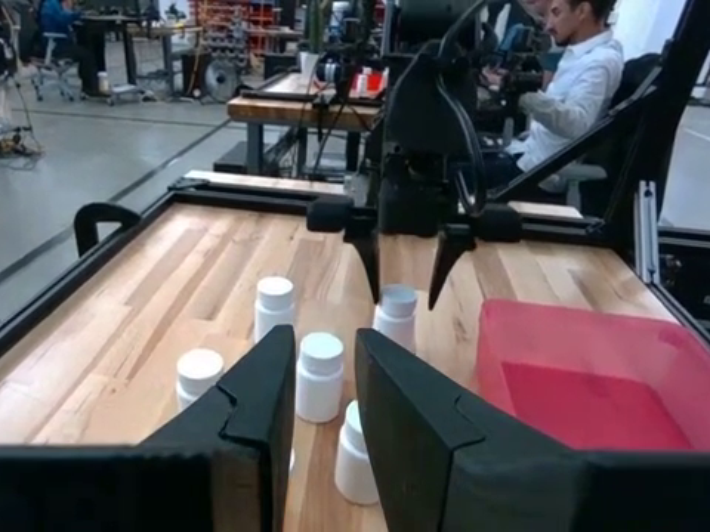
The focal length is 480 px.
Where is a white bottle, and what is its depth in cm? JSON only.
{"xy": [318, 392], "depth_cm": 39.5}
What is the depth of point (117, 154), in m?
3.905
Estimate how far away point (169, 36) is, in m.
5.104
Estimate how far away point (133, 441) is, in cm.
38.8
